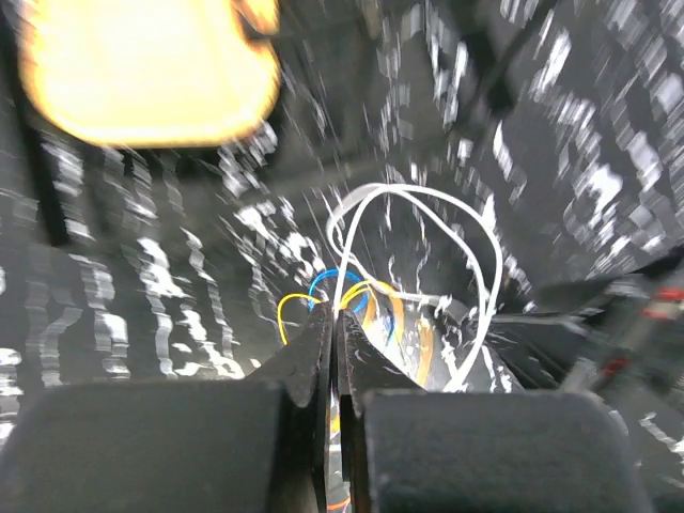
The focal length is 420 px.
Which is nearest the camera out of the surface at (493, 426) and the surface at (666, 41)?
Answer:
surface at (493, 426)
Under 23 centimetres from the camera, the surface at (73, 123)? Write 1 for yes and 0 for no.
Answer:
0
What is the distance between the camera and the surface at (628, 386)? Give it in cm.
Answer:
23.0
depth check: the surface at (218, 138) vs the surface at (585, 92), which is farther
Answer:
surface at (585, 92)
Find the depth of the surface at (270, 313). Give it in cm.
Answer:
38.9
